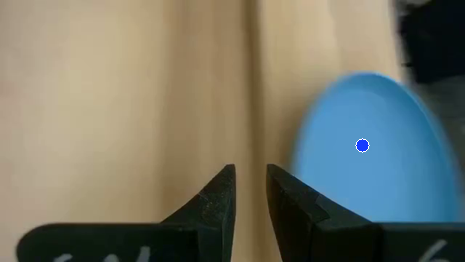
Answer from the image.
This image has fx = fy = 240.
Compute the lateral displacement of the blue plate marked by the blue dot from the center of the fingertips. 105mm right
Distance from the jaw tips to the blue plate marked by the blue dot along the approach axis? approx. 92mm
